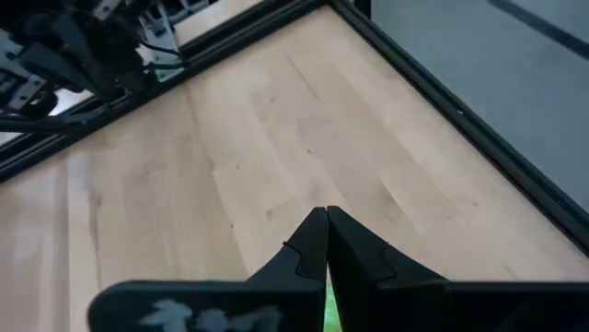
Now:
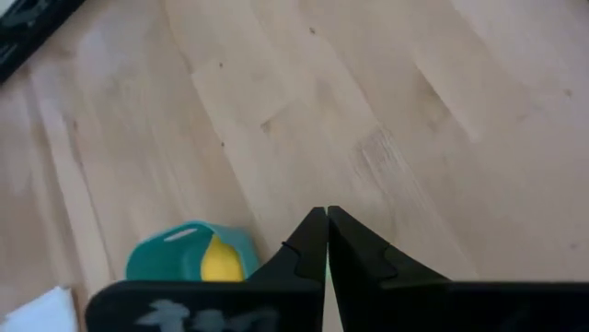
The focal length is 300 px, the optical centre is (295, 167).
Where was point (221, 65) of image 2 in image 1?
[237, 166]
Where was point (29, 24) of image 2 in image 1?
[83, 122]
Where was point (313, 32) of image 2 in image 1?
[309, 152]
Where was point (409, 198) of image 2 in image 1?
hidden
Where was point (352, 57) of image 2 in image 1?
[335, 170]
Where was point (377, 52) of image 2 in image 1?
[353, 168]
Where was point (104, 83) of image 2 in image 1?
[135, 171]
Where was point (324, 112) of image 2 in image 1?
[314, 206]
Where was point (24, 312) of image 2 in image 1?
out of view
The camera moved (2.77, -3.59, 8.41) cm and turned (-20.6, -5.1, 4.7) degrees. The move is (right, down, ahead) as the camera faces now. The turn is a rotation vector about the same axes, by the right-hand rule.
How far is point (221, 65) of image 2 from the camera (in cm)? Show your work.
In image 1: (237, 166)
Lens distortion: small
With the camera's turn undone = (237, 166) rotated by (20.6, 5.1, -4.7) degrees = (257, 58)
Shift in x = 257 − 221 = 36 px
Pixels from centre = 257 − 295 = -38 px
Depth = (focal length × move right − pixels from centre × move ahead) / shift = (300 × 2.77 − (-38) × 8.41) / 36 = (831 − (-319.58)) / 36 = 1150.58 / 36 = 32.0 cm
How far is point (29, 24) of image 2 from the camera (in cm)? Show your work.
In image 1: (83, 122)
Lens distortion: small
With the camera's turn undone = (83, 122) rotated by (20.6, 5.1, -4.7) degrees = (92, 25)
Shift in x = 92 − 29 = 63 px
Pixels from centre = 92 − 295 = -203 px
Depth = (focal length × move right − pixels from centre × move ahead) / shift = (300 × 2.77 − (-203) × 8.41) / 63 = (831 − (-1707.23)) / 63 = 2538.23 / 63 = 40.3 cm
